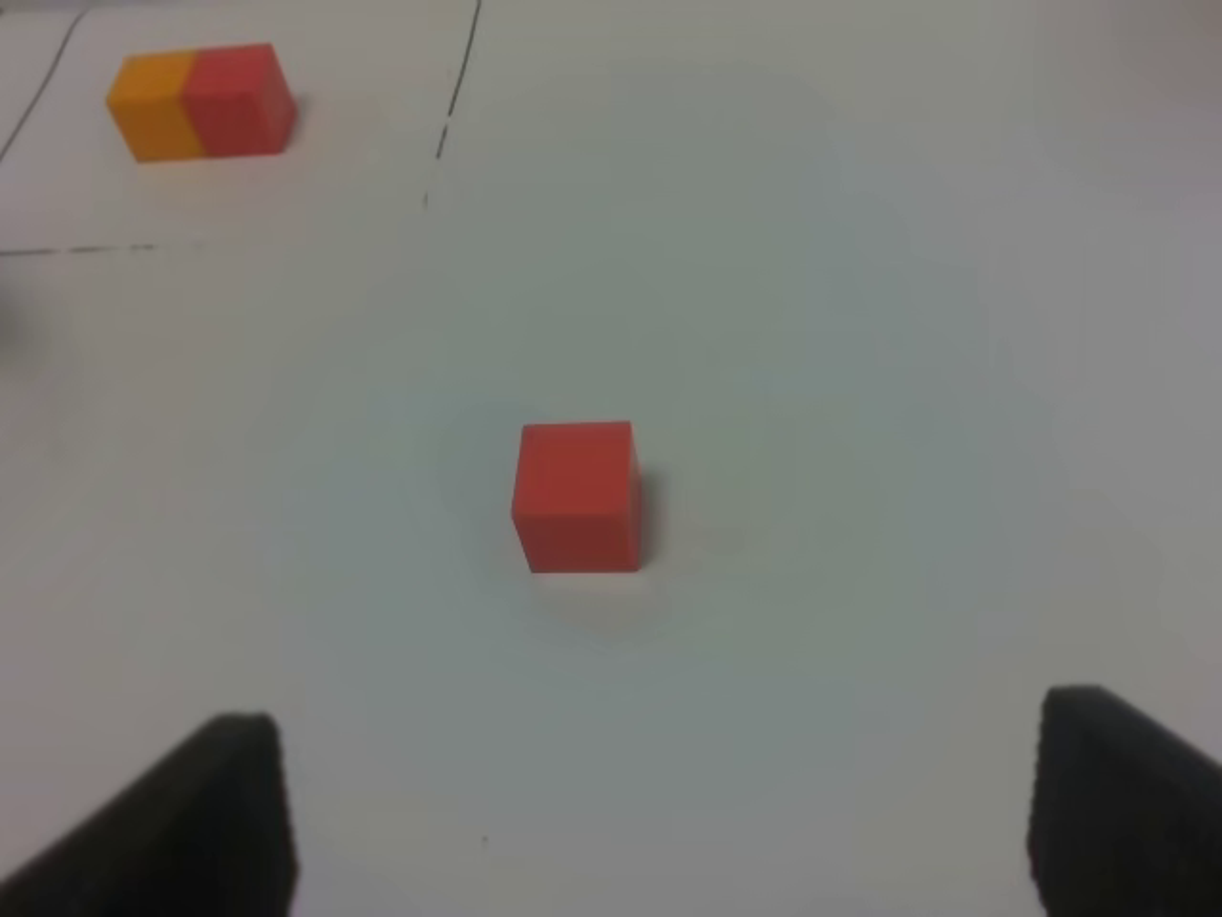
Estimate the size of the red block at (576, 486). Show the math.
True size ≈ 5.4 cm
Edges: (576, 425), (576, 572)
Size in the image = 572 - 425 = 147 px
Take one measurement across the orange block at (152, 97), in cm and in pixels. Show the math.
True size ≈ 5.4 cm
Edges: (149, 54), (158, 158)
Size in the image = sqrt((158 - 149)^2 + (158 - 54)^2) = 104 px
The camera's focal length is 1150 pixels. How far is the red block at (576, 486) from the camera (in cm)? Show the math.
Depth = focal length * true size / size in the image = 1150 * 5.4 / 147 = 42.2 cm
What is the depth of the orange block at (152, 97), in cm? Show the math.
Depth = focal length * true size / size in the image = 1150 * 5.4 / 104 = 59.7 cm
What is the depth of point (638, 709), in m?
0.385
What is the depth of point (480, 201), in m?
0.568
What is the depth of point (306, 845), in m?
0.369
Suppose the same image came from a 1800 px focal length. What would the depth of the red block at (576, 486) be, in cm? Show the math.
Depth = focal length * true size / size in the image = 1800 * 5.4 / 147 = 66.1 cm
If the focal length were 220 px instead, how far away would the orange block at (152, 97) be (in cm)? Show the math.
Depth = focal length * true size / size in the image = 220 * 5.4 / 104 = 11.4 cm
